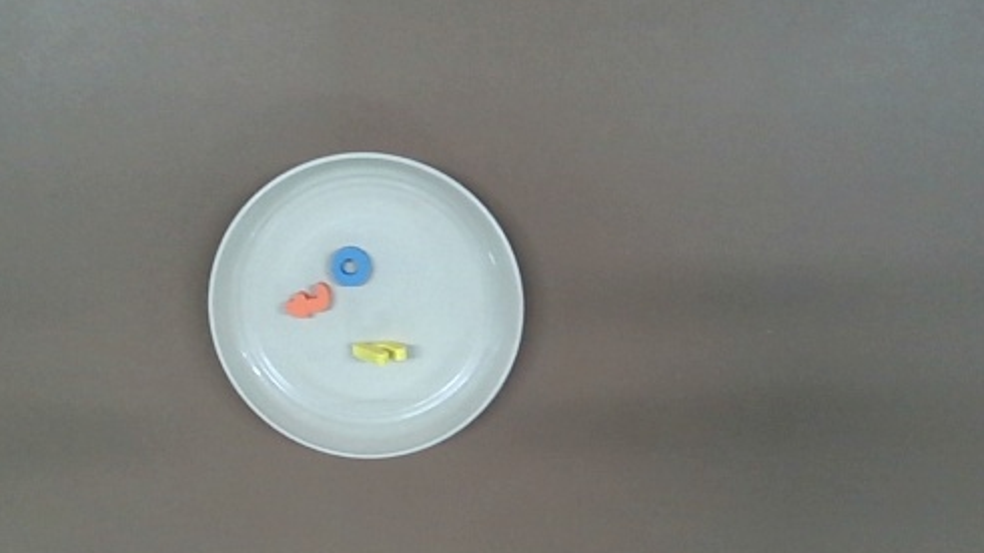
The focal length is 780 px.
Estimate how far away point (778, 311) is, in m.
0.51
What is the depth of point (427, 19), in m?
0.47
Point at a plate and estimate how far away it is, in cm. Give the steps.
Pixel: (367, 279)
Edges: (209, 305), (522, 305)
Span in pixels = 522 − 209 = 313 px
Real span ≈ 19.8 cm
Distance = focal length × real span / span in pixels = 780 × 19.8 / 313 = 49.3 cm
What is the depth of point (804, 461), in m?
0.54
